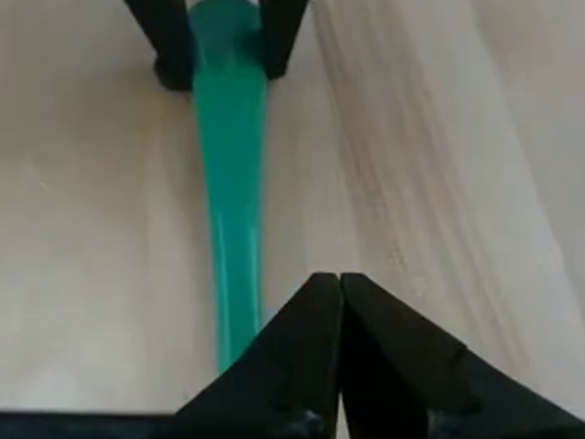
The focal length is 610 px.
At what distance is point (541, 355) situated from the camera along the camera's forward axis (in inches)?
5.16

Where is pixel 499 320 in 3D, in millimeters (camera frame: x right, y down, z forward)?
(45, 22, 134)

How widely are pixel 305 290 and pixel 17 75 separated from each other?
0.331 feet

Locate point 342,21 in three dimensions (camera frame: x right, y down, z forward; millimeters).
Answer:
(14, -55, 167)

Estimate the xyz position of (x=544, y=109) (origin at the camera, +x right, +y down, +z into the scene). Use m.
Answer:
(0.066, -0.029, 0.160)

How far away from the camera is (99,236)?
5.24 inches

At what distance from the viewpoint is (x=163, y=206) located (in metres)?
0.138

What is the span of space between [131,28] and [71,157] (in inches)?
1.65

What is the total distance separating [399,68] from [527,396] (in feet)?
0.374

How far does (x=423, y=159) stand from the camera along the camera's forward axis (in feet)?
0.491

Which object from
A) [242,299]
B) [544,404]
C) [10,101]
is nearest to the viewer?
[544,404]

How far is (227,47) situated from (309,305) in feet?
0.270

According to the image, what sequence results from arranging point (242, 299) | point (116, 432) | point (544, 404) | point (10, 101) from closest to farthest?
point (116, 432)
point (544, 404)
point (242, 299)
point (10, 101)

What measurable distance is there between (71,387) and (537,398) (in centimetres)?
9.0

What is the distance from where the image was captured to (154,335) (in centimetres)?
12.5

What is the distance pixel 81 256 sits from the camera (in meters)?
0.131

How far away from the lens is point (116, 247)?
132 mm

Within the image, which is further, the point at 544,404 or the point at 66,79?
the point at 66,79

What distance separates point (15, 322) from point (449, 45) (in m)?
0.129

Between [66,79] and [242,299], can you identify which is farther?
[66,79]

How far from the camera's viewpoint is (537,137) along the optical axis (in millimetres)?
156

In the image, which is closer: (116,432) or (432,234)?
(116,432)

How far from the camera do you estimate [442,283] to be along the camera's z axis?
136mm
